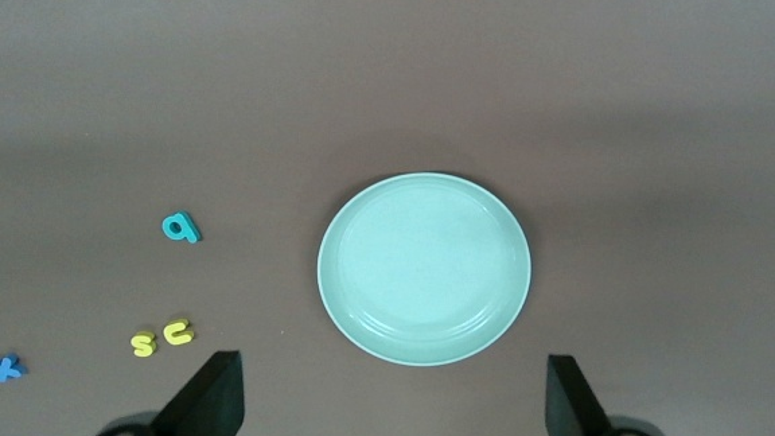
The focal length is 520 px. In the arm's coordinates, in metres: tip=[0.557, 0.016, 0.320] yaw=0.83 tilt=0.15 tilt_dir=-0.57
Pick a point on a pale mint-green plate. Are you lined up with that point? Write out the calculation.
Pale mint-green plate: at (423, 263)
Going straight down, the gripper lands at: (408, 152)
Error right in the image ≈ 0.011 m
Error up in the image ≈ -0.109 m
Image right, in the arm's axes = (cos(yaw), sin(yaw)) = (cos(0.83), sin(0.83)) = (0.675, 0.738)
Image up, in the arm's axes = (-sin(yaw), cos(yaw)) = (-0.738, 0.675)
Move = error right × image right + error up × image up = 0.011 × (0.675, 0.738) + (-0.109) × (-0.738, 0.675) = (0.088, -0.065) m
Target = tip + move = (0.557, 0.016) + (0.088, -0.065) = (0.645, -0.049) m
Distance to move = √(0.088² + (-0.065)²) = 0.109 m
Lined up (within 0.02 m)? 0.109 ≥ 0.02, so no
